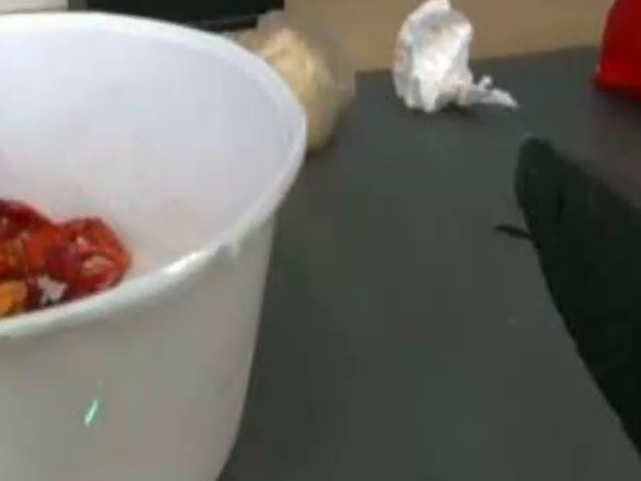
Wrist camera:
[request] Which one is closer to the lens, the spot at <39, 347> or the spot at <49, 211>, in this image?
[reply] the spot at <39, 347>
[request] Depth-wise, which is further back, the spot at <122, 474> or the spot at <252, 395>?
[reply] the spot at <252, 395>
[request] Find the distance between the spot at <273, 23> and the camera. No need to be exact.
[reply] about 459 millimetres
